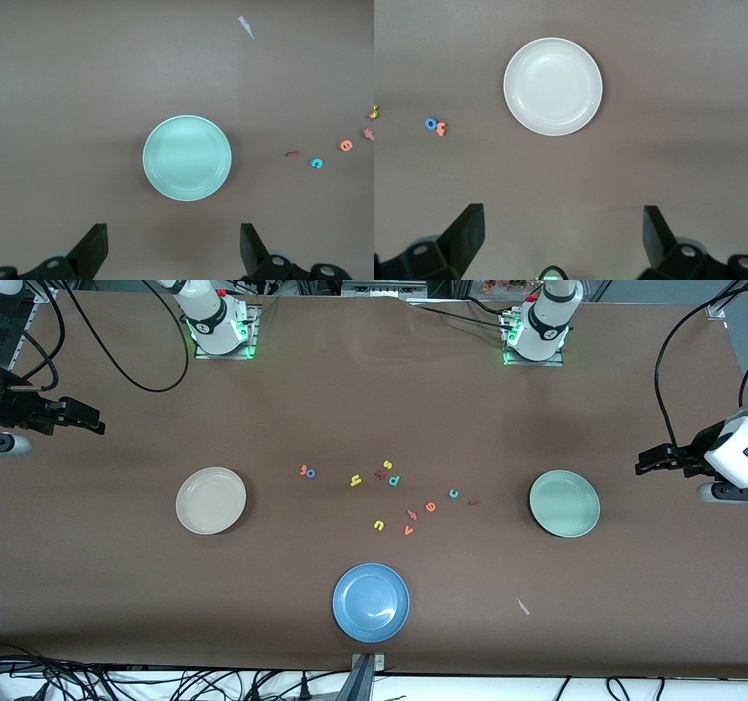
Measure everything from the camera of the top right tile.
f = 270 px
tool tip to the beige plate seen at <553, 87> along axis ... 41.2 cm.
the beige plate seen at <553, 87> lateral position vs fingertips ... 4.9 cm left.
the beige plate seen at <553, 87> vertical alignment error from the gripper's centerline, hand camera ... 6.5 cm up.
